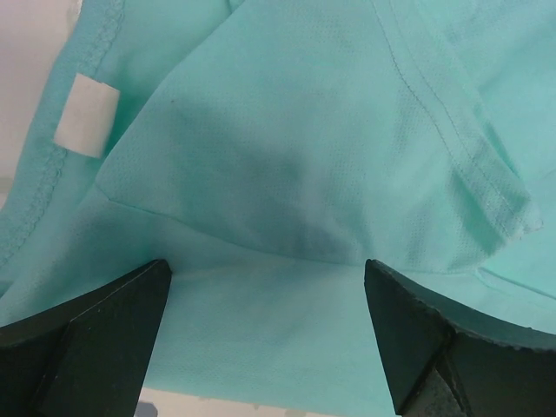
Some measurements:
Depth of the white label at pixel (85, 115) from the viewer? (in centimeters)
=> ~11.5 cm
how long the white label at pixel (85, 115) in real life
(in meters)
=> ~0.026 m
